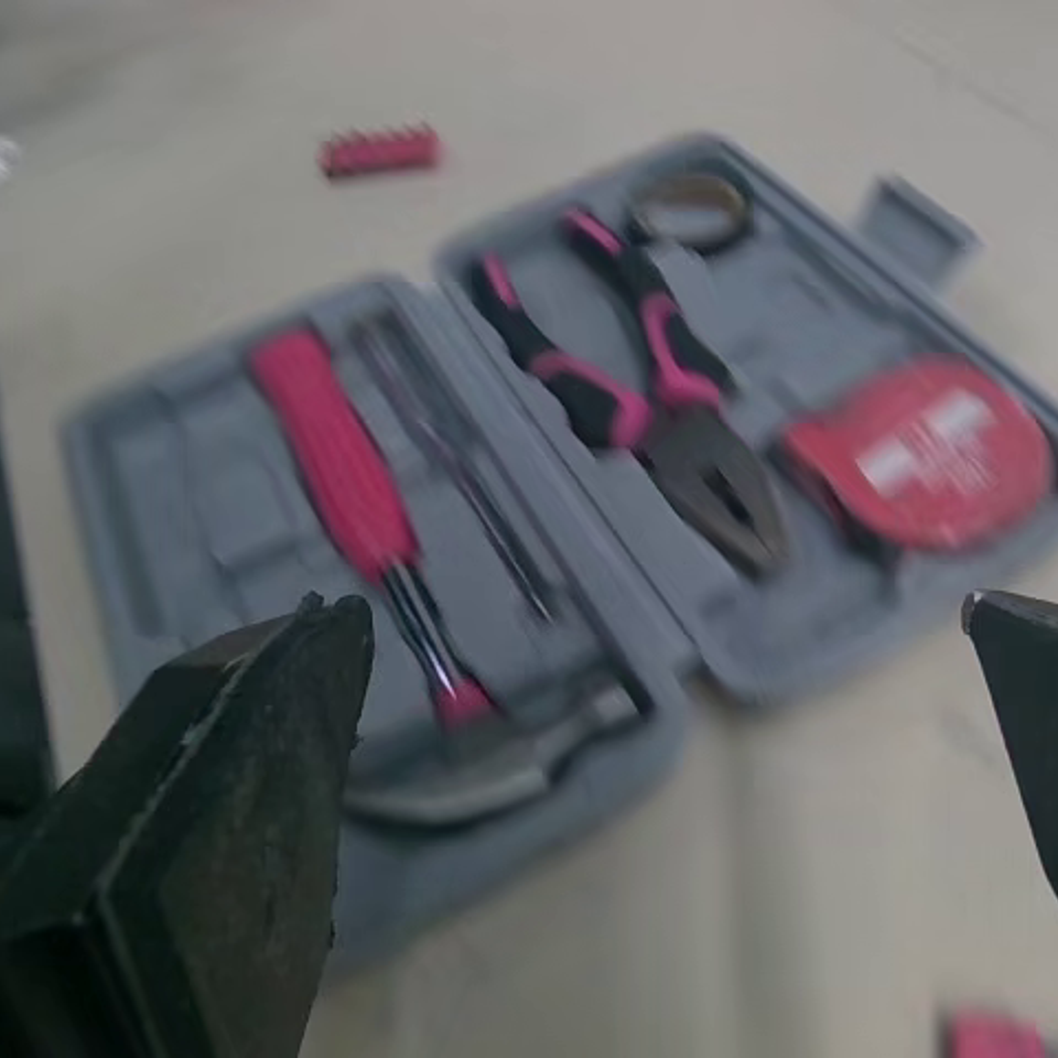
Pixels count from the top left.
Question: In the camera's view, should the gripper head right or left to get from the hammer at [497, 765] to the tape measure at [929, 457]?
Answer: Right.

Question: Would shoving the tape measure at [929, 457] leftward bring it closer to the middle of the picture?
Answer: Yes.

